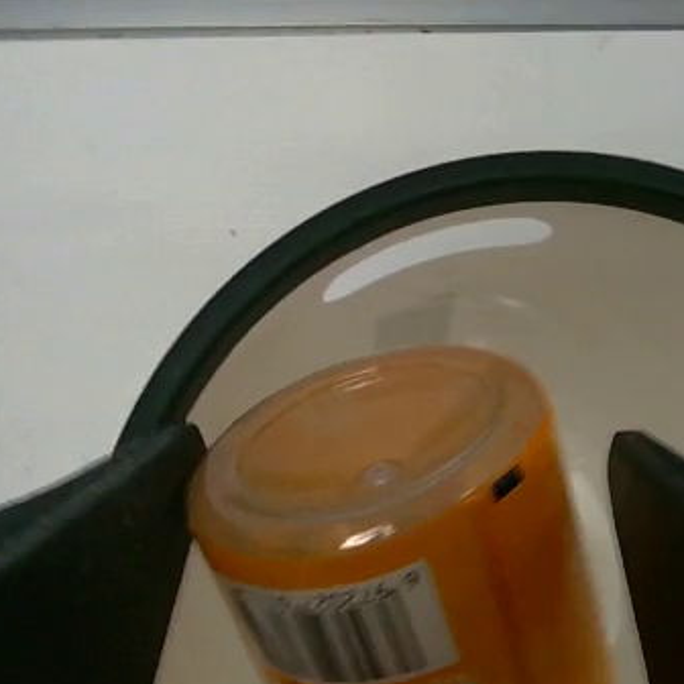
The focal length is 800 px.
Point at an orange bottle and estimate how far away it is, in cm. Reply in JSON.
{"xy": [383, 518], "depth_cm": 11.6}
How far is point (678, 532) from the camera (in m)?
0.120
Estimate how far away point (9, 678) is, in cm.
9.3
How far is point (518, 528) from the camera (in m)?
0.122
